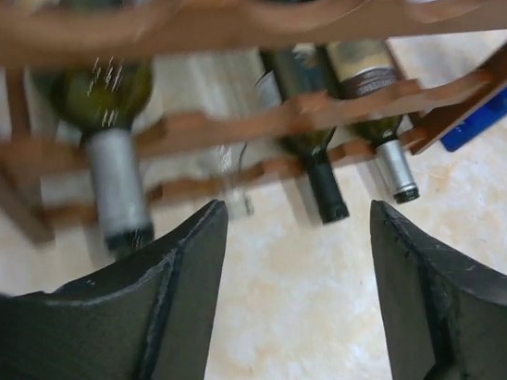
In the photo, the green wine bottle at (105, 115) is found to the left of the gripper.
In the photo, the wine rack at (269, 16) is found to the left of the gripper.
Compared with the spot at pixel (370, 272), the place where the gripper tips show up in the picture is higher.
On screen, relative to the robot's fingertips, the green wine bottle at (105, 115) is higher.
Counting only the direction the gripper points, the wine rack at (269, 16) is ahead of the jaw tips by 9.4 centimeters.
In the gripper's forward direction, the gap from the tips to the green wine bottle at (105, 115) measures 8.7 centimeters.
